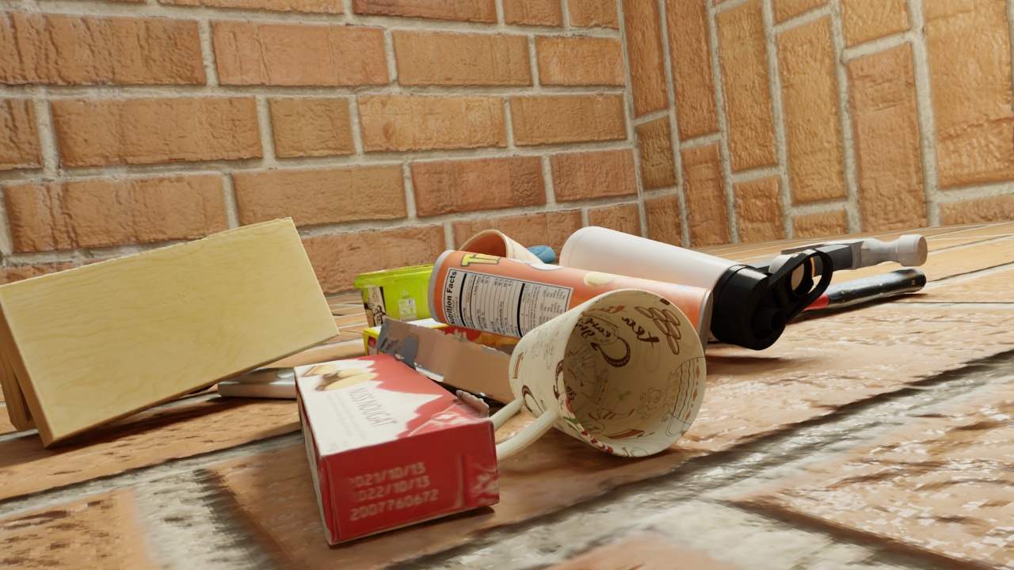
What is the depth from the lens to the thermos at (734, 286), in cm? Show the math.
Edge pixels: (560, 257), (829, 285)
Physical size parallel to the image plane ≈ 23.5 cm
Size in pixels = sqrt((829 - 560)^2 + (285 - 257)^2) = 270 px
Focal length ≈ 730 px
Depth = focal length * physical size / size in pixels = 730 * 23.5 / 270 = 63.5 cm
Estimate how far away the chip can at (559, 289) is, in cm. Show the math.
Edge pixels: (428, 285), (709, 328)
Physical size parallel to the image plane ≈ 21.9 cm
Size in pixels = sqrt((709 - 428)^2 + (328 - 285)^2) = 284 px
Depth = focal length * physical size / size in pixels = 730 * 21.9 / 284 = 56.3 cm
